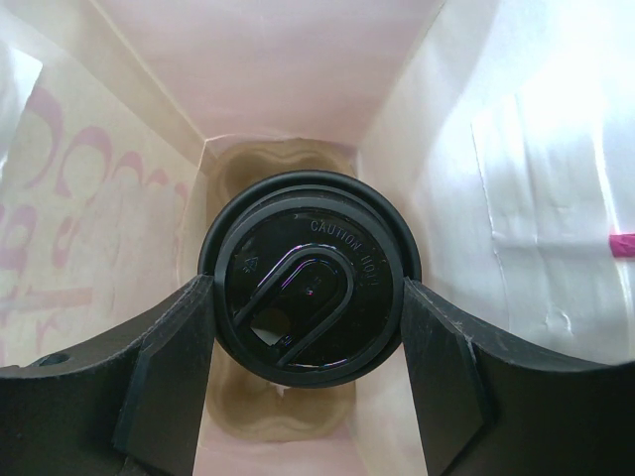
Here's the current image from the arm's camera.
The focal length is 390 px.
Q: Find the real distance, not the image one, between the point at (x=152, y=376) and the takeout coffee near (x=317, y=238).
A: Approximately 7.3 cm.
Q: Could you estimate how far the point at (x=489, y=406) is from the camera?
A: Approximately 7.4 cm.
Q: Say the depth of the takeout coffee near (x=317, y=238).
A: Approximately 14.1 cm.
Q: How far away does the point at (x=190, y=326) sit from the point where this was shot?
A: Approximately 11.0 cm.
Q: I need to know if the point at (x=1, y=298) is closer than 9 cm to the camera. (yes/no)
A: No.
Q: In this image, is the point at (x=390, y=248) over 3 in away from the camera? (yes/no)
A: Yes.
